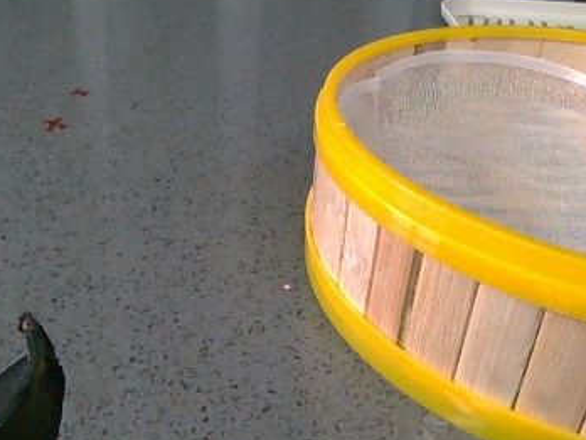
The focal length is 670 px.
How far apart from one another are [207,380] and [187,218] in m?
0.100

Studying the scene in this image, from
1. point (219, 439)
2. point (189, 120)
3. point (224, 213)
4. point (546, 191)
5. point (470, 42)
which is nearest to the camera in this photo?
point (219, 439)

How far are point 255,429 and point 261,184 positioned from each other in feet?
0.501

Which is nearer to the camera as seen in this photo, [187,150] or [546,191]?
[546,191]

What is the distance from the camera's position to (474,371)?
0.193 m

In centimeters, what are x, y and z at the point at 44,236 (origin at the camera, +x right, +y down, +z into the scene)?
(-10.4, 0.7, 27.9)

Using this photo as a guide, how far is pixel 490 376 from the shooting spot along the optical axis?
7.49 inches

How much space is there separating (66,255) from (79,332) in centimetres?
4.9

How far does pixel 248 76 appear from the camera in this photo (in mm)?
459

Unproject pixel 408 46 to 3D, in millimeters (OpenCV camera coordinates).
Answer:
(54, -82, 319)

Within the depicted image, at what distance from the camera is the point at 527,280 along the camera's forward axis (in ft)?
0.557

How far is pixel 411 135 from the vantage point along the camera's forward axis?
31.0 cm

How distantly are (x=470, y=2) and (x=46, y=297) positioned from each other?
1.783 ft

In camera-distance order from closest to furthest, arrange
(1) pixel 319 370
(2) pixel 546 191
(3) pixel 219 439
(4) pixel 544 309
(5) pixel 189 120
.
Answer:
1. (4) pixel 544 309
2. (3) pixel 219 439
3. (1) pixel 319 370
4. (2) pixel 546 191
5. (5) pixel 189 120

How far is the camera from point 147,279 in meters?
0.258

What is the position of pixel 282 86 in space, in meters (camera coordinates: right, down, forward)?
(-0.007, -0.088, 0.446)

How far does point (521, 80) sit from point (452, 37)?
4.4cm

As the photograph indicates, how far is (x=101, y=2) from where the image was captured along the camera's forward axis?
613 millimetres

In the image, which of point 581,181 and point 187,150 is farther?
point 187,150

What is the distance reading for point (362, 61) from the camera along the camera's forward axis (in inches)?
11.58

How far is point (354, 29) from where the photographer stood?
57.7 centimetres

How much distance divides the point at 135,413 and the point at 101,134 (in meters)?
0.206

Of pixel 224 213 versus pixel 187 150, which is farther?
pixel 187 150
